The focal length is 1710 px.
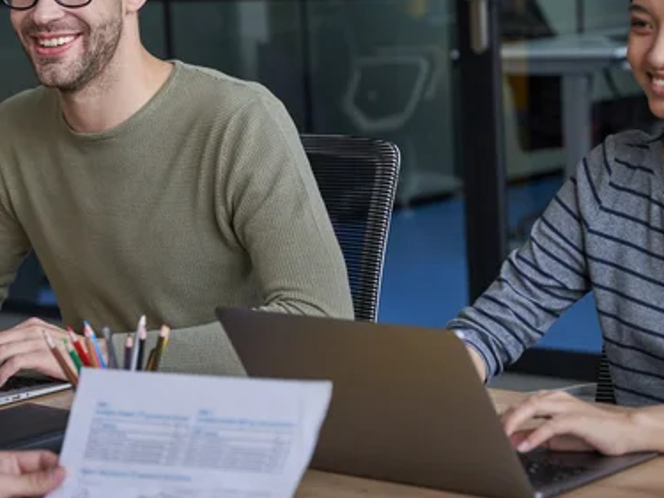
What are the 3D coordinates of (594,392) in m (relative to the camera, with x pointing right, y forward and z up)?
(0.34, 2.24, -0.18)

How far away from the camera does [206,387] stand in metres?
1.46

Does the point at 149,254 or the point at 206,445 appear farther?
the point at 149,254

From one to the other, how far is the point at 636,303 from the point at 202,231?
63 cm

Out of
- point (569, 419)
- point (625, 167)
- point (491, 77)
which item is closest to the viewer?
point (569, 419)

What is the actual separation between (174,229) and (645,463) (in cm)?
94

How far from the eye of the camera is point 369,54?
15.1 ft

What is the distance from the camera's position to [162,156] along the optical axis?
2.42m

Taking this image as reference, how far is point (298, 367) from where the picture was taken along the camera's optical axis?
5.44ft

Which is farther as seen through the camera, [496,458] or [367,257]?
[367,257]

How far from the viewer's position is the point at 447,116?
4.47 metres

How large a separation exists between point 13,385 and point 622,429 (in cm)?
81

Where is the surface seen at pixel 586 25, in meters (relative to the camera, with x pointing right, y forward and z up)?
(0.62, 4.25, 0.55)

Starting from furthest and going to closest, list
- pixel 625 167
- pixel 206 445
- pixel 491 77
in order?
1. pixel 491 77
2. pixel 625 167
3. pixel 206 445

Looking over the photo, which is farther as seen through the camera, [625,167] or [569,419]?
[625,167]

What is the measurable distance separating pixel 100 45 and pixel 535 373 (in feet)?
7.40

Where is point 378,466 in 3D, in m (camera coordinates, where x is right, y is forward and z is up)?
(0.04, 1.66, -0.21)

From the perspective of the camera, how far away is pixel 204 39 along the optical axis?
4968 mm

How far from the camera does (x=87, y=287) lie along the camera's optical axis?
2.51 meters

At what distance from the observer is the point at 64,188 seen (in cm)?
250

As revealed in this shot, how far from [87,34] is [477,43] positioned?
2049 millimetres

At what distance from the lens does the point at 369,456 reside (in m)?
1.66

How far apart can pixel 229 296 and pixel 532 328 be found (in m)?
0.46
